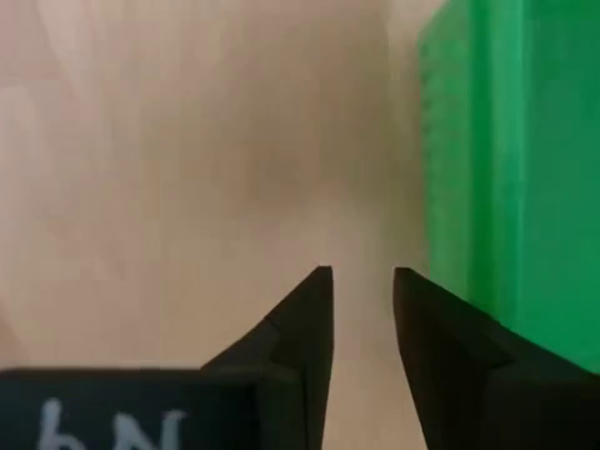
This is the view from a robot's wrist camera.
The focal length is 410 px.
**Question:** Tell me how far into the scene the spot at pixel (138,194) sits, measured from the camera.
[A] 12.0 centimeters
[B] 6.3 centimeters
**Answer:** A

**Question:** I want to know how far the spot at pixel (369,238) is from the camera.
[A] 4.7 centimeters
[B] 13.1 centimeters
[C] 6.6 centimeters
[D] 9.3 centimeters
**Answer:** B

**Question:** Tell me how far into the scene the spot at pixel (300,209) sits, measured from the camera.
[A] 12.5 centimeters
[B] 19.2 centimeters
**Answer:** A

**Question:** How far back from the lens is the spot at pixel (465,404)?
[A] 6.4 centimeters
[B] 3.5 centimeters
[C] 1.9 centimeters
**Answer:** A

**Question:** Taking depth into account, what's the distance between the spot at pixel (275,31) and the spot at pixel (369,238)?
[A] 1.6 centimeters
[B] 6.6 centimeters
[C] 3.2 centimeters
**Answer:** B

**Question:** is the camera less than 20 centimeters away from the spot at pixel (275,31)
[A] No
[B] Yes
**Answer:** B

